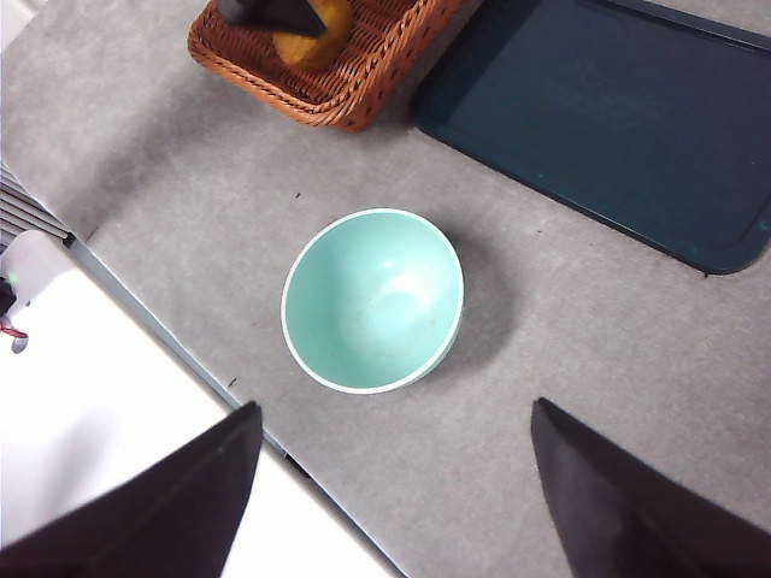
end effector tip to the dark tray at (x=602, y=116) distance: 0.330 metres
